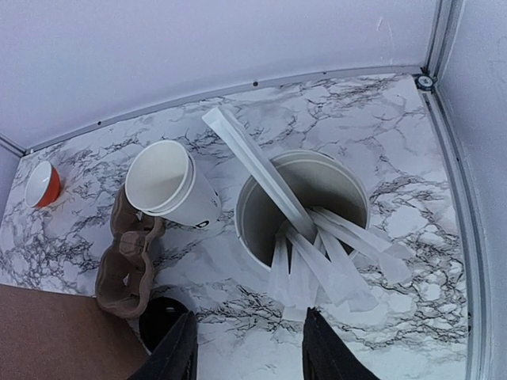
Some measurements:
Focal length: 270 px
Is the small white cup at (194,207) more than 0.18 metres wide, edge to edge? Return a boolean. False
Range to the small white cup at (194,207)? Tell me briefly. The small white cup at (194,207) sits about 0.320 metres away.
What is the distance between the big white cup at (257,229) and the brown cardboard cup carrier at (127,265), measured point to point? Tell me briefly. It's about 0.260 metres.
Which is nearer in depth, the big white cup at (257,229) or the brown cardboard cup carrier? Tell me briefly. The closer one is the big white cup.
